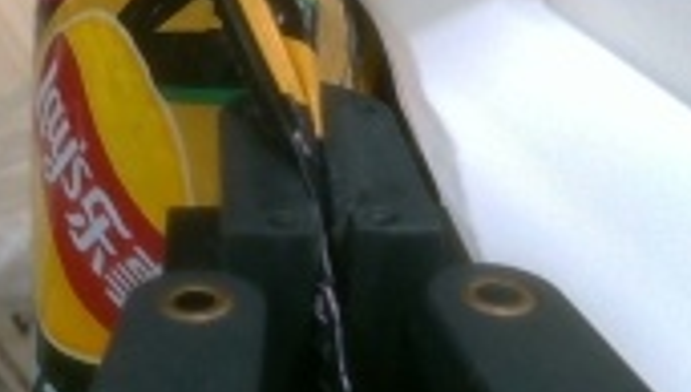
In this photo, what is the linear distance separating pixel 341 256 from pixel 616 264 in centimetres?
27.2

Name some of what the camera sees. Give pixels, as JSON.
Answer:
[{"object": "glossy crisp bag", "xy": [171, 22]}]

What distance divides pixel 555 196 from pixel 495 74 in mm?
66

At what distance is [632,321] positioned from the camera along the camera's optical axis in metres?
0.324

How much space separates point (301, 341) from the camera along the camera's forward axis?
0.084m

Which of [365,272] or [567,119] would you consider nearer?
[365,272]

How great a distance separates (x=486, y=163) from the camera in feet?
1.183

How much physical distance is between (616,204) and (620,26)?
0.093 metres

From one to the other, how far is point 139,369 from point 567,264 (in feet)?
0.946

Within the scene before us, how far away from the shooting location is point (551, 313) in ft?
0.237

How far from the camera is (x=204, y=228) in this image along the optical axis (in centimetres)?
8.7

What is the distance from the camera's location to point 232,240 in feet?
0.262

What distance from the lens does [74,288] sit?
0.143 m

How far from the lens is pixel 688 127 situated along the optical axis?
384 millimetres

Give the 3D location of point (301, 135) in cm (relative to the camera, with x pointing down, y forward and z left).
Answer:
(-0.7, 9.6, 0.5)

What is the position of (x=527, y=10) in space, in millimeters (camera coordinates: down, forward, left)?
(-88, 422, -84)
